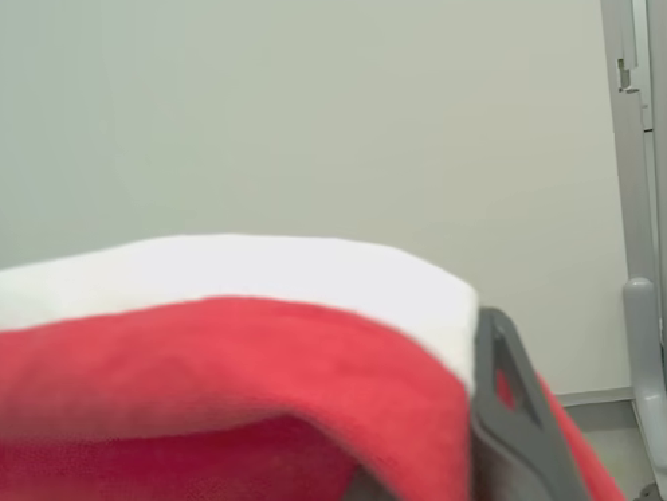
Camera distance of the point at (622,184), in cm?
approximately 73.2 centimetres

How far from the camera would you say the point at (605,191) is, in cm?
approximately 74.0 centimetres

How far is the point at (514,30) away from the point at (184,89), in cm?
approximately 39.4 centimetres

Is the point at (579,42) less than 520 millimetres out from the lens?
no

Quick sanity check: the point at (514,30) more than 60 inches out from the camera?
no

